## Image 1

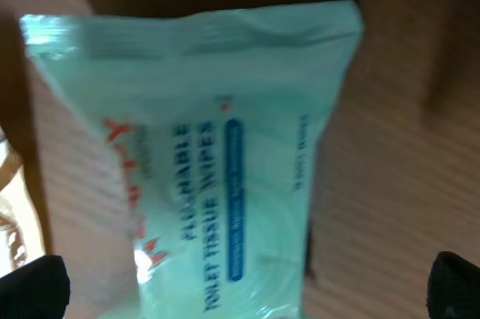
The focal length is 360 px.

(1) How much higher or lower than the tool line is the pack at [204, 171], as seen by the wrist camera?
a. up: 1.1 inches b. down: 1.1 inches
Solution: a.
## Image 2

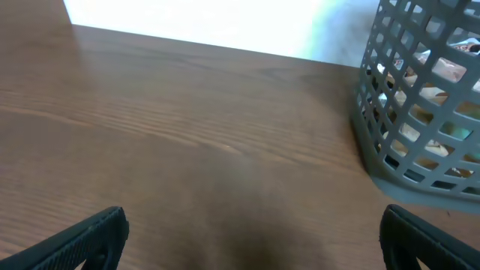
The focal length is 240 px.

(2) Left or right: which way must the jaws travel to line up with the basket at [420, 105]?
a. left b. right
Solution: b.
